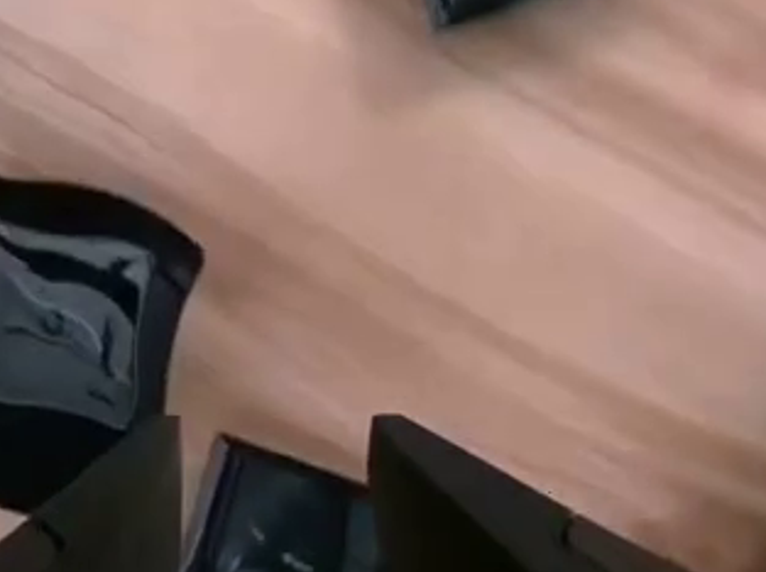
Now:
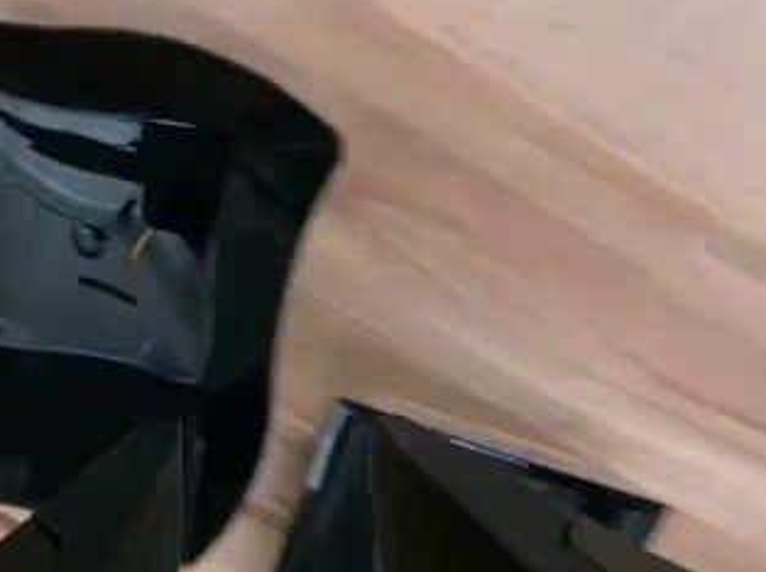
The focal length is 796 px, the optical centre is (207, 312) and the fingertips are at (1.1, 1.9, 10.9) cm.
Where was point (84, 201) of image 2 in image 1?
[49, 296]
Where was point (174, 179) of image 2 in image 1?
[109, 282]
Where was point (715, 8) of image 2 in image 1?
[461, 184]
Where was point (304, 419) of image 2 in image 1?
[198, 451]
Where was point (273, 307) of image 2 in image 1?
[173, 369]
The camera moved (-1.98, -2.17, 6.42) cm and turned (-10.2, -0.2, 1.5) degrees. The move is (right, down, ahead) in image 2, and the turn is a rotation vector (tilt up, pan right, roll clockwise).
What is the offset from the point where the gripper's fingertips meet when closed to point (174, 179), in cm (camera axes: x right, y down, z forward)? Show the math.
In image 1: (109, 282)
Lens distortion: small
With the camera's turn undone = (109, 282) rotated by (10.2, 0.2, -1.5) degrees = (107, 140)
Shift in x = 107 - 174 = -67 px
Pixels from centre = 107 - 207 = -100 px
Depth = (focal length * move right - pixels from centre * move ahead) / shift = (796 * (-1.98) - (-100) * 6.42) / (-67) = (-1576.08 - (-642)) / (-67) = -934.08 / (-67) = 13.9 cm
Right of the camera = (x - centre x) * depth / focal length = (174 - 207) * 13.9 / 796 = -0.6 cm
Down from the camera = (y - centre y) * depth / focal length = (179 - 312) * 13.9 / 796 = -2.3 cm
Offset = (right, down, depth) - fingertips = (-0.6, -2.3, 13.9) - (1.1, 1.9, 10.9) = (-1.7, -4.2, 3.0) cm
Between the fingers? no
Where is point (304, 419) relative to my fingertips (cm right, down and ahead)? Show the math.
In image 1: (198, 451)
Lens distortion: small
With the camera's turn undone = (198, 451) rotated by (10.2, 0.2, -1.5) degrees = (203, 308)
Shift in y = 308 - 419 = -111 px
Pixels from centre = 308 - 312 = -4 px
Depth = (focal length * move down - pixels from centre * move ahead) / shift = (796 * (-2.17) - (-4) * 6.42) / (-111) = (-1727.32 - (-25.68)) / (-111) = -1701.64 / (-111) = 15.3 cm
Right of the camera = (x - centre x) * depth / focal length = (304 - 207) * 15.3 / 796 = 1.9 cm
Down from the camera = (y - centre y) * depth / focal length = (419 - 312) * 15.3 / 796 = 2.1 cm
Offset = (right, down, depth) - fingertips = (1.9, 2.1, 15.3) - (1.1, 1.9, 10.9) = (0.8, 0.2, 4.4) cm
Between the fingers? no
